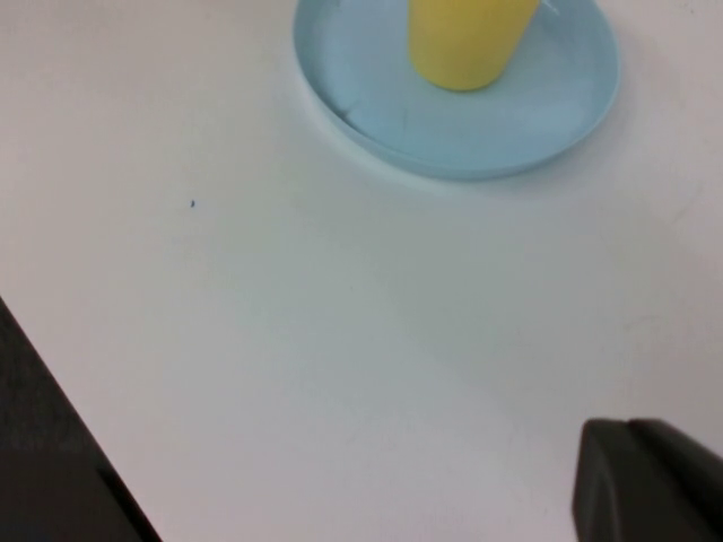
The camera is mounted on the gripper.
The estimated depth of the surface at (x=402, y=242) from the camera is 337 mm.
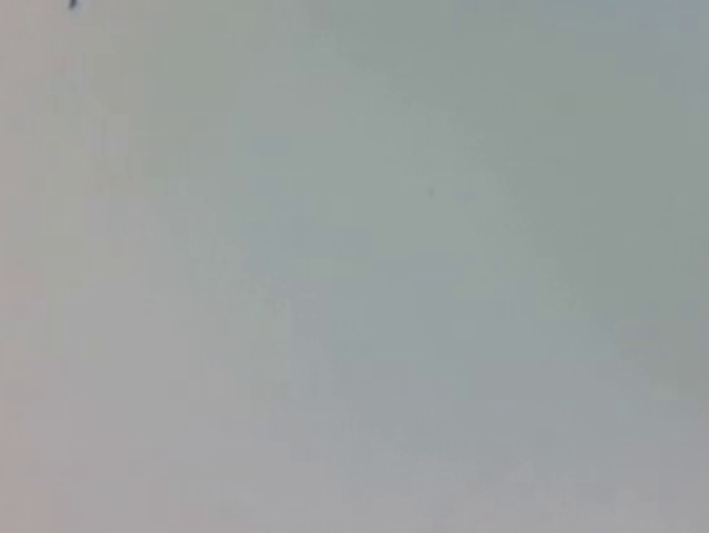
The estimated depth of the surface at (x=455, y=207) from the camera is 322 mm.
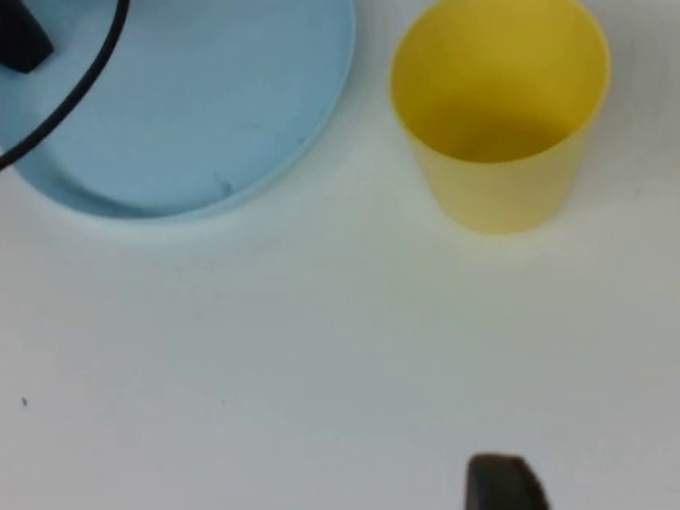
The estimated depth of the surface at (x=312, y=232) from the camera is 410 mm.
